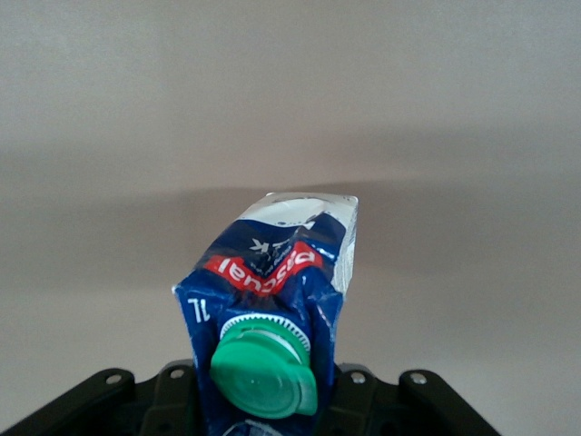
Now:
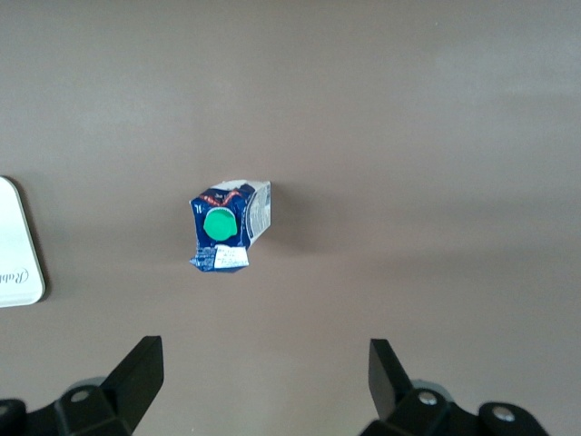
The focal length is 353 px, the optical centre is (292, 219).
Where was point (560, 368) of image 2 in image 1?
out of view
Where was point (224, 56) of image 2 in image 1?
out of view
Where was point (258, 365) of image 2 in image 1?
hidden
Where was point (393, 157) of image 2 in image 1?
[485, 128]
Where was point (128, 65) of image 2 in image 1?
out of view
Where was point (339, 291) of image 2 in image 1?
[380, 314]
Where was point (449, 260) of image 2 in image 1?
[534, 275]
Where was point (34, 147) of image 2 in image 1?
out of view
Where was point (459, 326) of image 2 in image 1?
[528, 354]
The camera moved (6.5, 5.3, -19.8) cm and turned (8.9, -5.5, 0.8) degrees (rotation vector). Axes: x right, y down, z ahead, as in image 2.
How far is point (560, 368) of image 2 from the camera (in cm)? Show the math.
Same point in image 1: out of view, so can't triangulate
Depth by eye ≈ 58.5 cm
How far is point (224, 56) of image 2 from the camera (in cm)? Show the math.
Same point in image 1: out of view, so can't triangulate
Depth by eye ≈ 50.1 cm
